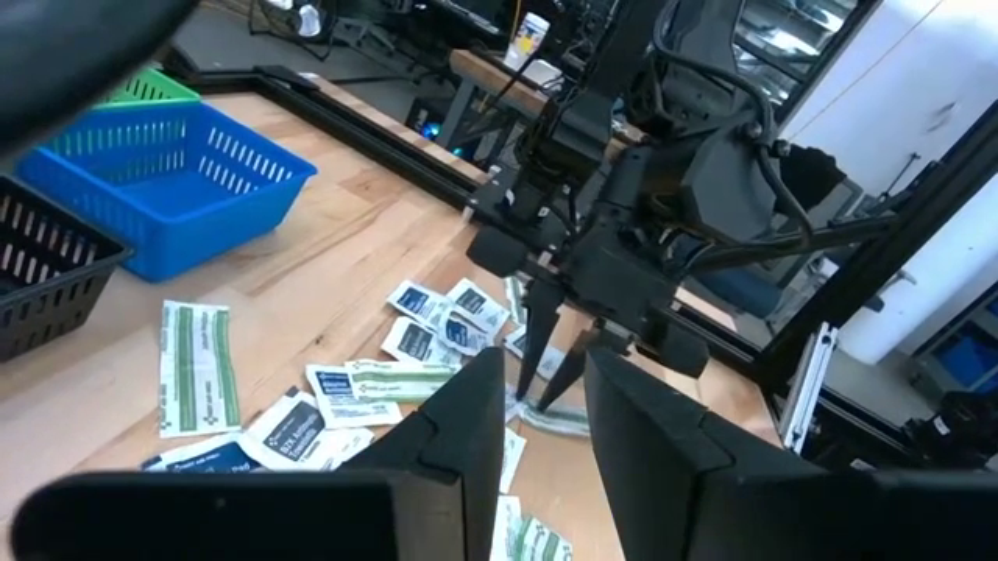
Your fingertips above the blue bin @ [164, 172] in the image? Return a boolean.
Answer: false
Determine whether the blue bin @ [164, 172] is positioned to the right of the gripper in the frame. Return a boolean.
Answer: false
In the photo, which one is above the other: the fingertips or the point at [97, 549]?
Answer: the fingertips
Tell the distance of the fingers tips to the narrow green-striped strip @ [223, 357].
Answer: 242mm
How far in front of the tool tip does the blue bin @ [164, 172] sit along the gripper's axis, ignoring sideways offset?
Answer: 296mm
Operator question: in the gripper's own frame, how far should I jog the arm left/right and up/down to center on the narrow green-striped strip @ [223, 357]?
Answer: 168mm left and 80mm down
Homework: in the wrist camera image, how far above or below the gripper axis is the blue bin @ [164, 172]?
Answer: 6mm up
